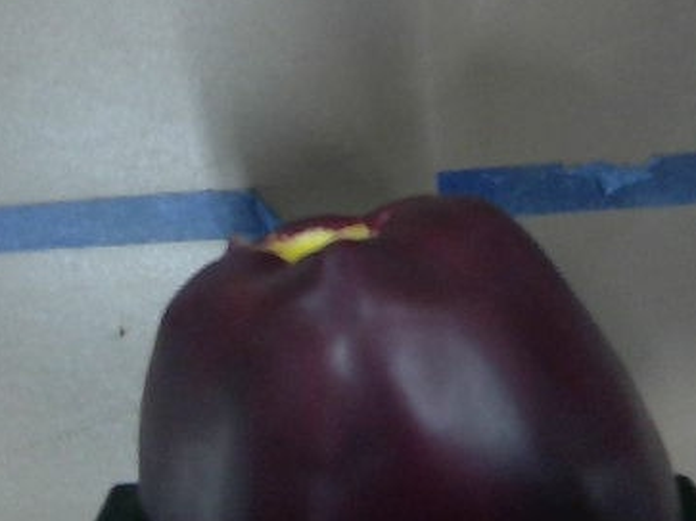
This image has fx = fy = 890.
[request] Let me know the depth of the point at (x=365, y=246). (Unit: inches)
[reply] 5.8
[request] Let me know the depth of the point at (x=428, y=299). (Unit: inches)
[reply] 5.6
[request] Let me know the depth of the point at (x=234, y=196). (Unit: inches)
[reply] 6.5
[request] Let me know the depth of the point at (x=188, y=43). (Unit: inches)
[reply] 6.0
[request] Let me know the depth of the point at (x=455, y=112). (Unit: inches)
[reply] 6.1
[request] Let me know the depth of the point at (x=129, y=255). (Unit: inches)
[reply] 6.7
